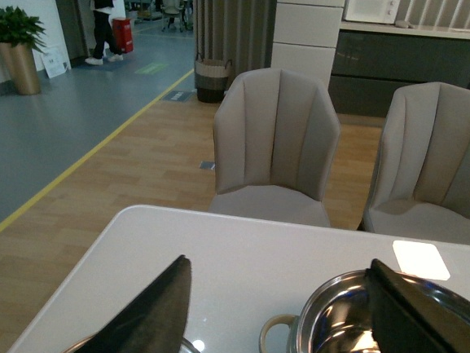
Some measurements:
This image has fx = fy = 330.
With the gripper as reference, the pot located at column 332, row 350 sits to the right.
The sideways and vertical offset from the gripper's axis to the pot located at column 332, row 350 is 3.7 inches right and 11.0 inches down.
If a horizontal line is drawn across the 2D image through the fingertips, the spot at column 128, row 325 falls below it.
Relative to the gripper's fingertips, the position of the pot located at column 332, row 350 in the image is lower.
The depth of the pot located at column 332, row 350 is 15.2 inches.
